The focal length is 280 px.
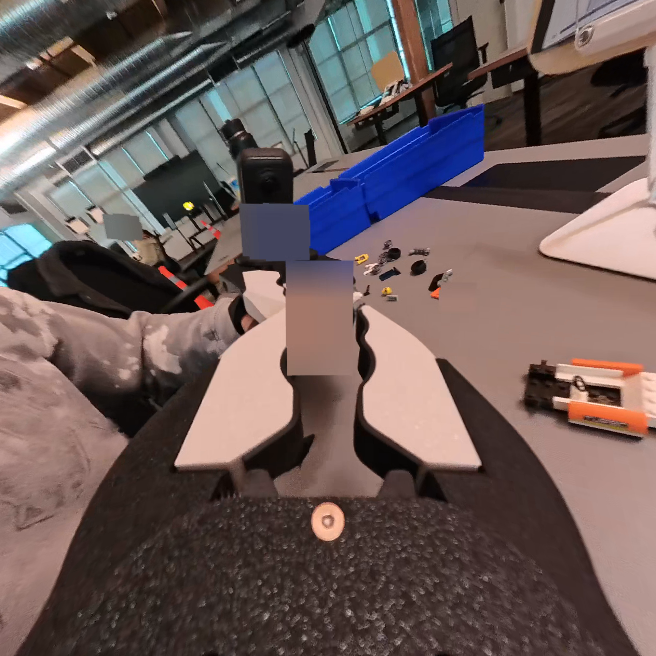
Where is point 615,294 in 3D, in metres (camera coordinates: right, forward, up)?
(0.243, 0.233, 0.029)

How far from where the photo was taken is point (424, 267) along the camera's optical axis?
387mm

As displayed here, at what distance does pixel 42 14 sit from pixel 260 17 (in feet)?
11.760

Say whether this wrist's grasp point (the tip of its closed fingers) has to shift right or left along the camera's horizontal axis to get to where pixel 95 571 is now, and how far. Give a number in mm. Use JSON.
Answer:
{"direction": "left", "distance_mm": 39}

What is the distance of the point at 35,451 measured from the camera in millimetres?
198

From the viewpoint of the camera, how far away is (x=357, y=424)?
0.075m

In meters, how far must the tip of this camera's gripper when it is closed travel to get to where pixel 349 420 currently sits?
0.154

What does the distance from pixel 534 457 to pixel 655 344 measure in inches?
8.65

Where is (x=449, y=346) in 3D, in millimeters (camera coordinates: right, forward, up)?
(120, 273, -18)

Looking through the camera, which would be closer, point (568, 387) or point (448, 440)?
point (448, 440)

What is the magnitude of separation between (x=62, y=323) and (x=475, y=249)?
20.24 inches

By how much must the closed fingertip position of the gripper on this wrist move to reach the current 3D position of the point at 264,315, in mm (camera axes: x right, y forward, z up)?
(-38, 20, -1)

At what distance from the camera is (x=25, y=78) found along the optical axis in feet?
11.532

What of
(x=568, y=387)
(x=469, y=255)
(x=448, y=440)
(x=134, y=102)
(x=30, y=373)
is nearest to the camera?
(x=448, y=440)

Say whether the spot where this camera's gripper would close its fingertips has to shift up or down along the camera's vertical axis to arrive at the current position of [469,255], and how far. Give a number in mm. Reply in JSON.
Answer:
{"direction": "up", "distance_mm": 90}

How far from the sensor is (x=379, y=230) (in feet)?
1.916

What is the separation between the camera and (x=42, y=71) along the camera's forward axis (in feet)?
12.086

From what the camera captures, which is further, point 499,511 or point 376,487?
point 376,487

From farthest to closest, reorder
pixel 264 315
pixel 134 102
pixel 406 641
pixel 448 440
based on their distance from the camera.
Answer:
1. pixel 134 102
2. pixel 264 315
3. pixel 448 440
4. pixel 406 641

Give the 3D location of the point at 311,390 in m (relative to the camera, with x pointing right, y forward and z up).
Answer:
(-0.019, 0.317, -0.072)

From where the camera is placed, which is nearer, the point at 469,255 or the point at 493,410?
the point at 493,410

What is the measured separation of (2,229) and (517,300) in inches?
300.95

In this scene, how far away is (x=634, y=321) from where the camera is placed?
209 millimetres

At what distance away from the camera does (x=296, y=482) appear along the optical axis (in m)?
0.240

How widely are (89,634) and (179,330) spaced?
0.360 meters

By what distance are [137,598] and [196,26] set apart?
20.486 feet

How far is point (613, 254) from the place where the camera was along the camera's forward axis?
259 mm
